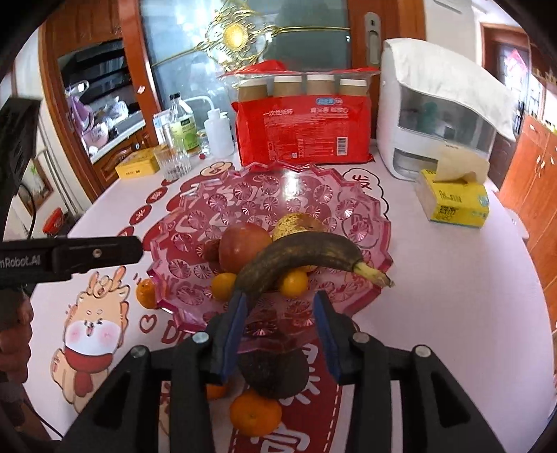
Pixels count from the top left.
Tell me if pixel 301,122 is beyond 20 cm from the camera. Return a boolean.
true
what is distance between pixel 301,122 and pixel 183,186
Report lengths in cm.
29.1 cm
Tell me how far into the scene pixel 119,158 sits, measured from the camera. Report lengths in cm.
117.7 cm
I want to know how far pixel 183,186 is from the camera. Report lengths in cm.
45.3 cm
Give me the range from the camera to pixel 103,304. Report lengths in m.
0.244 m
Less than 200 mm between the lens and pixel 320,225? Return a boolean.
false
